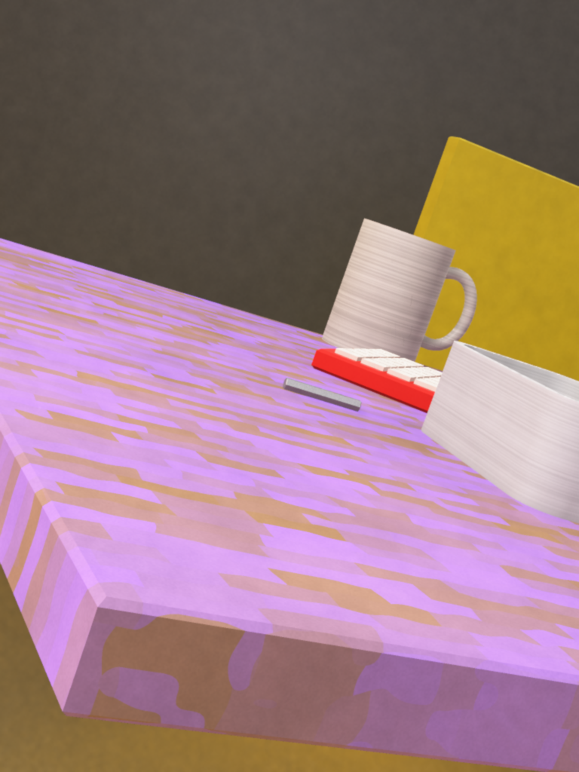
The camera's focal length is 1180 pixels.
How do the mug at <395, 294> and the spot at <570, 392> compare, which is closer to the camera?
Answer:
the spot at <570, 392>
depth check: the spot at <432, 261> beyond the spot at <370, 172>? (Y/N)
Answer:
N
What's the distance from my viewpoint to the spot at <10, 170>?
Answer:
roughly 428 centimeters
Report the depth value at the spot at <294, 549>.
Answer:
roughly 35 centimeters
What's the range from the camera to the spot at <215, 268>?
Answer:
roughly 431 centimeters
